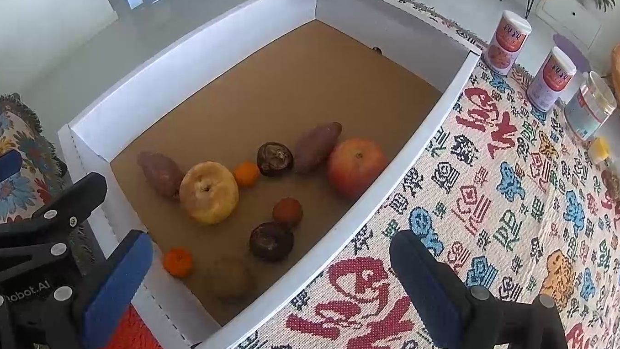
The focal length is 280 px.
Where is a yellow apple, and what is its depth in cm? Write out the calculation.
Position in the image: (209, 192)
Edges: (187, 171), (230, 214)
Apparent span = sqrt((230 - 187)**2 + (214 - 171)**2) = 61 px
Actual span ~ 6.4 cm
Depth = focal length * actual span / apparent span = 280 * 6.4 / 61 = 29.4 cm
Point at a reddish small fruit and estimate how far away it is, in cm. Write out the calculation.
Position in the image: (288, 211)
Edges: (274, 206), (303, 215)
Apparent span = sqrt((303 - 274)**2 + (215 - 206)**2) = 30 px
Actual span ~ 3.2 cm
Depth = focal length * actual span / apparent span = 280 * 3.2 / 30 = 29.9 cm
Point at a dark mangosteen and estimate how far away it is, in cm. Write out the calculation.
Position in the image: (274, 158)
Edges: (257, 159), (294, 159)
Apparent span = 294 - 257 = 37 px
Actual span ~ 4.3 cm
Depth = focal length * actual span / apparent span = 280 * 4.3 / 37 = 32.5 cm
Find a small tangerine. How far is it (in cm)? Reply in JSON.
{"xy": [246, 174], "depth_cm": 30.9}
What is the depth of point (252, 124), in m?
0.376
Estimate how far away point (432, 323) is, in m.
0.068
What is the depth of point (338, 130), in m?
0.332
